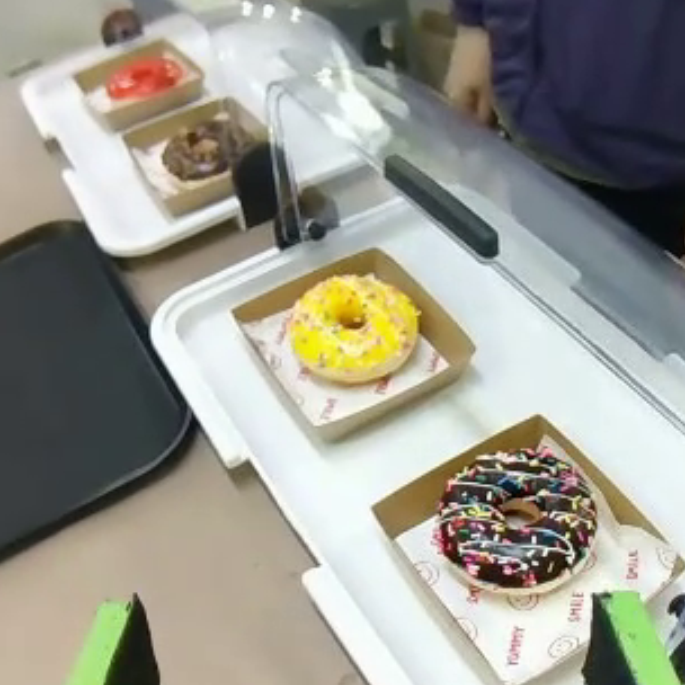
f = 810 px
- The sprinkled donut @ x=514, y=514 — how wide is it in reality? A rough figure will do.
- I'd say 9 cm.
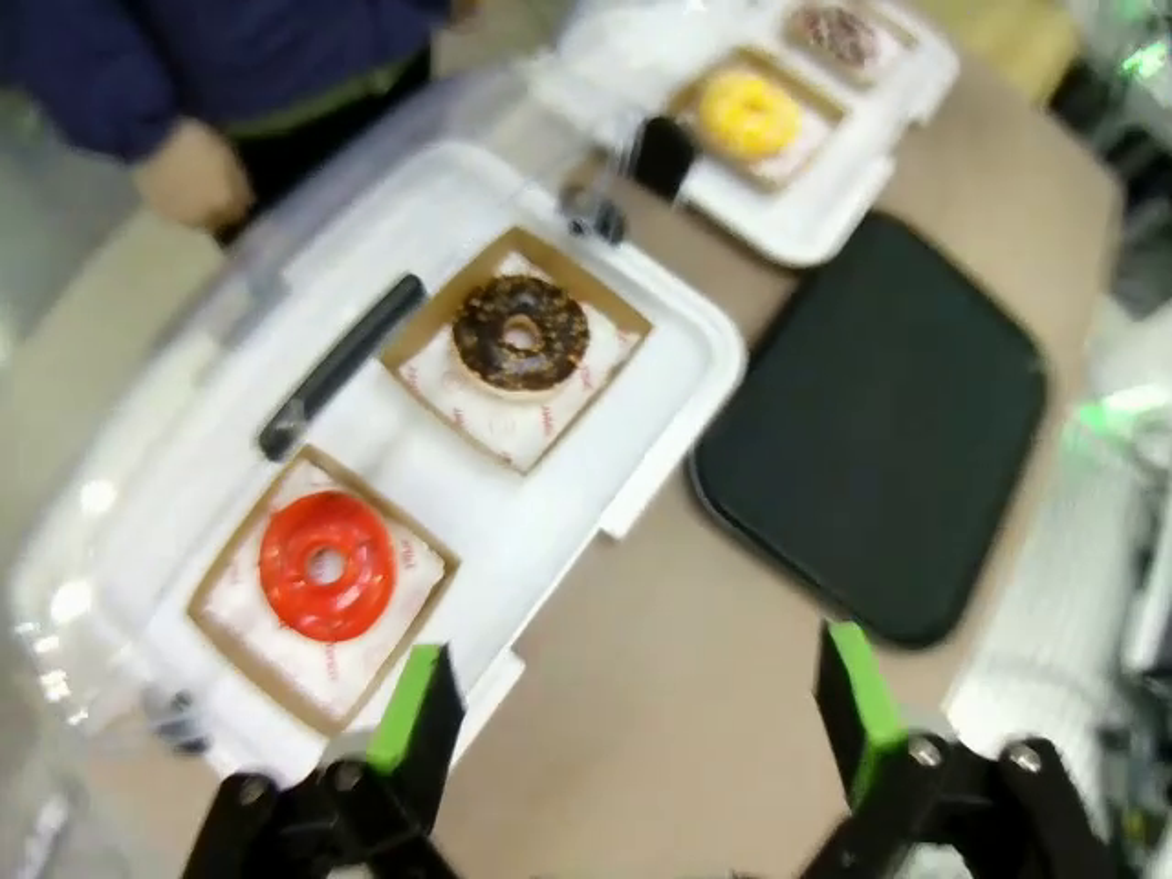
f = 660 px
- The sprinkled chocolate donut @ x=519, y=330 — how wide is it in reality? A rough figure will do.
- I'd say 9 cm.
